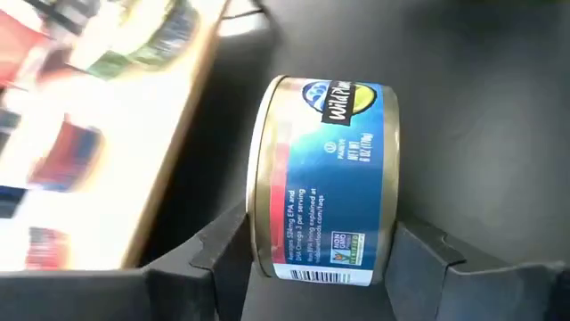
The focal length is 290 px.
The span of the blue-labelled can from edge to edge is 1.7 in.
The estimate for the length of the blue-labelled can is 2.6 in.
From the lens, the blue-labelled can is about 3.2 in away.
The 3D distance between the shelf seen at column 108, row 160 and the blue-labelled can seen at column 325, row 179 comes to 9.8 in.
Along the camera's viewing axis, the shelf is 10.2 in out.
